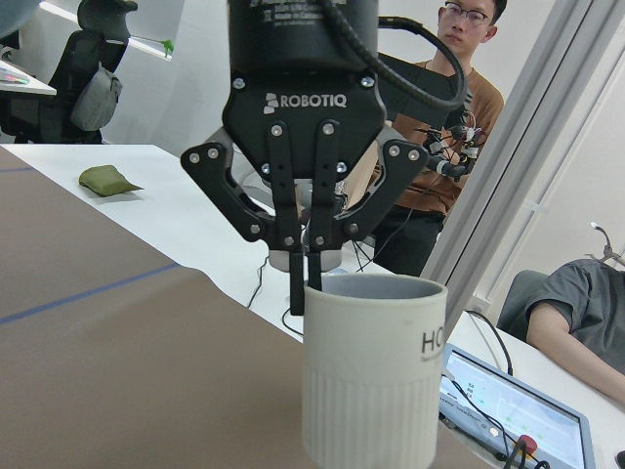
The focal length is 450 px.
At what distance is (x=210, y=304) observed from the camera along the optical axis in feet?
2.224

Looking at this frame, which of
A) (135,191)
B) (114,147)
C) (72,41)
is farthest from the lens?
(72,41)

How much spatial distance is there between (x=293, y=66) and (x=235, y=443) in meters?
0.408

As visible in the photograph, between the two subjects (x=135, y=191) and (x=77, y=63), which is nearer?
(x=135, y=191)

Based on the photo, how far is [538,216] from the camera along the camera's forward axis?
2237mm

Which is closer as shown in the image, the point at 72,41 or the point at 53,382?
the point at 53,382

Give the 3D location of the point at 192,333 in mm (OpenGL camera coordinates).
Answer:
(-161, -134, -604)

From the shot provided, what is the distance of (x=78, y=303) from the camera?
0.582m

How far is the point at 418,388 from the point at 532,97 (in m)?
0.370

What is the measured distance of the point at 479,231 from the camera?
49.5 cm

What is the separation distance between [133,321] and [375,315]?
1.579ft

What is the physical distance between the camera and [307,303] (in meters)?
0.210

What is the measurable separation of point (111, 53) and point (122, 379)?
2.319 meters

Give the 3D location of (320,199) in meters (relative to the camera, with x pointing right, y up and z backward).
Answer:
(0.003, 0.015, -0.206)

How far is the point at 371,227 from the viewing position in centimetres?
21.5

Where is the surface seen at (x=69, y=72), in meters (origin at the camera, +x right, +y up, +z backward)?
(-1.190, 0.782, -2.199)

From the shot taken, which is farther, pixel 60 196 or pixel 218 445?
pixel 60 196

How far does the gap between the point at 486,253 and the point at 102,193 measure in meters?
0.956

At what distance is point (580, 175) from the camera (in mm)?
2130

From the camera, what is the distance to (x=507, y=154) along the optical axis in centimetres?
46.9

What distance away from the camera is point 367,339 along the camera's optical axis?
188 mm

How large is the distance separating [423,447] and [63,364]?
428 mm

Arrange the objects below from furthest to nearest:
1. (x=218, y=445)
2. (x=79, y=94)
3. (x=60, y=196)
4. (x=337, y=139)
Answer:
(x=79, y=94) → (x=60, y=196) → (x=218, y=445) → (x=337, y=139)
